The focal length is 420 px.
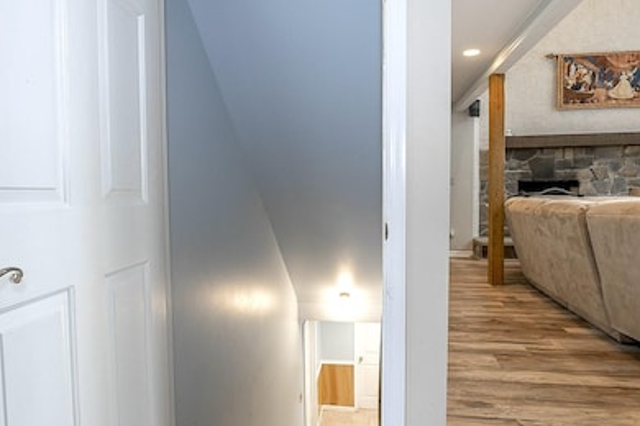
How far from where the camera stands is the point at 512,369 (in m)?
2.41

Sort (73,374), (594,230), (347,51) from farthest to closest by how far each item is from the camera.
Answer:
(594,230)
(347,51)
(73,374)

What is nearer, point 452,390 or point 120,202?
point 120,202

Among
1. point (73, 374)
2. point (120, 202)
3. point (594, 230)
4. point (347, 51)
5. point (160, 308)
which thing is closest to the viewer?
point (73, 374)

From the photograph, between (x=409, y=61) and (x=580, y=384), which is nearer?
(x=409, y=61)

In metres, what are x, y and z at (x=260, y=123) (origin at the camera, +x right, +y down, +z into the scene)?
(-0.37, -0.55, 2.54)

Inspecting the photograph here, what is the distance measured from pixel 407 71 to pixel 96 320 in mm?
1136

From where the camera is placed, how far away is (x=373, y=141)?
8.55 ft

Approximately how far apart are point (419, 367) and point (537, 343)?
1.90m

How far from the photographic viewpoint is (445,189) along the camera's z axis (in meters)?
1.30

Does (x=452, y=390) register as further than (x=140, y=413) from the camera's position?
Yes

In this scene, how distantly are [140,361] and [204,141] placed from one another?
1.18 metres

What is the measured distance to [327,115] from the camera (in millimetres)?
2459

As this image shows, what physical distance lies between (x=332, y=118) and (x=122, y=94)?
144 centimetres

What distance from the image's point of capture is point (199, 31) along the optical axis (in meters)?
2.08

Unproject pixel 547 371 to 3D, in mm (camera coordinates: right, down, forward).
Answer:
(1296, 904, 2386)

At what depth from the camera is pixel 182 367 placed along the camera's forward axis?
6.32 ft

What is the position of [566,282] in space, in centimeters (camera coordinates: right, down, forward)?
(195, 55, 331)

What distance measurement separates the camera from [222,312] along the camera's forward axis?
2.42 metres

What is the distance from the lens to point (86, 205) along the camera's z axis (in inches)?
40.8

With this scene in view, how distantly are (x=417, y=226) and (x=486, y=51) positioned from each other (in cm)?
345

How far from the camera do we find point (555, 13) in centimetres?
305

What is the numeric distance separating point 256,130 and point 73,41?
161 cm
